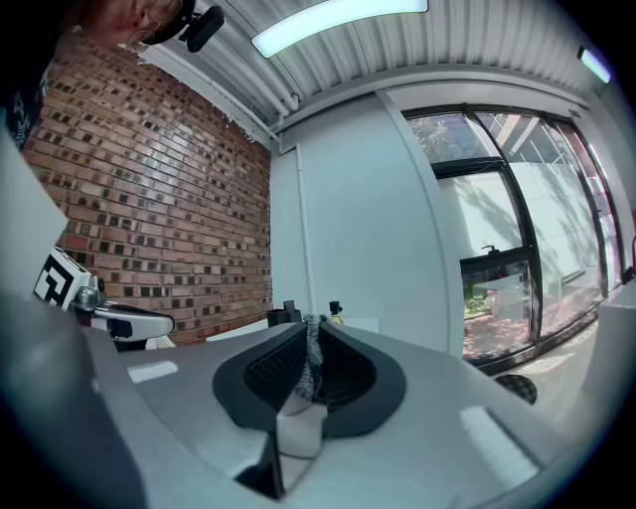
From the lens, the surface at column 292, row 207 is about 48.9 in away.
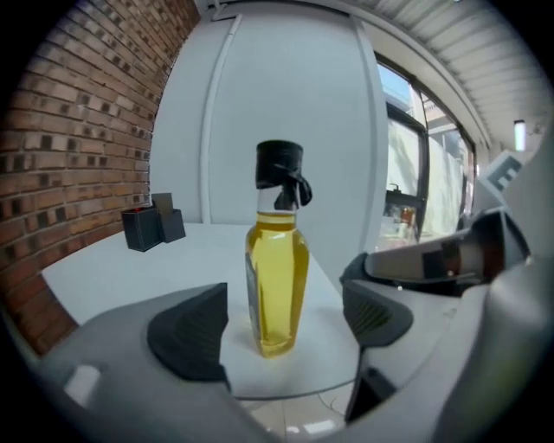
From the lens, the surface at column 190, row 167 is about 21.7 in away.
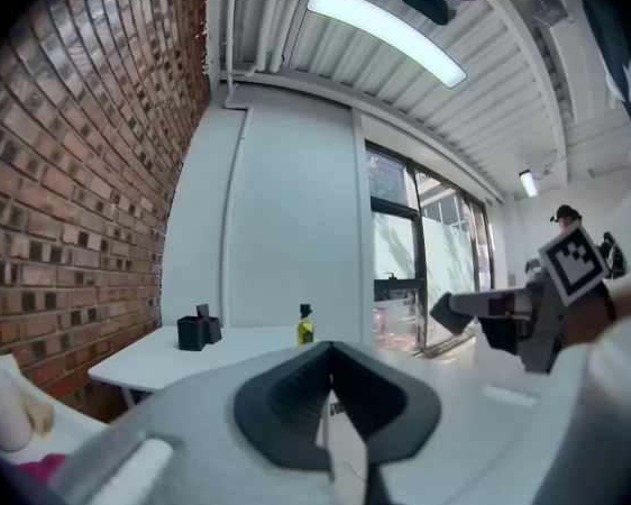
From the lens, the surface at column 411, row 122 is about 58.3 in away.
